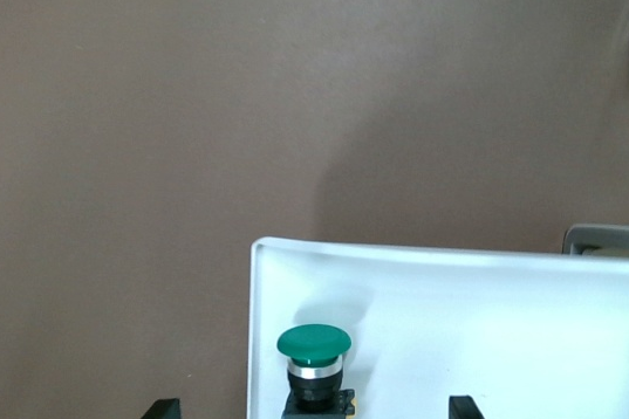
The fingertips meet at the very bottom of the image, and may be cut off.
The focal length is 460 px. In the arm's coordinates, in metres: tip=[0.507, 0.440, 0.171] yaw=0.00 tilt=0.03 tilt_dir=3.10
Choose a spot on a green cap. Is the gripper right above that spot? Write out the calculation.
Green cap: at (312, 344)
Spot straight below the gripper: (326, 341)
Offset right in the picture: about -0.007 m
Offset up in the picture: about -0.001 m
Picture right, in the arm's axes = (cos(yaw), sin(yaw)) = (cos(0.00), sin(0.00)) = (1.000, 0.000)
Picture up, in the arm's axes = (-sin(yaw), cos(yaw)) = (0.000, 1.000)
Move = offset right * picture right + offset up * picture up = -0.007 * (1.000, 0.000) + (-0.001) * (0.000, 1.000) = (-0.007, -0.001) m
Target = tip + move = (0.507, 0.440) + (-0.007, -0.001) = (0.500, 0.439) m
Distance to move = sqrt((-0.007)^2 + (-0.001)^2) = 0.007 m
Lined up (within 0.02 m)? 0.007 < 0.02, so yes
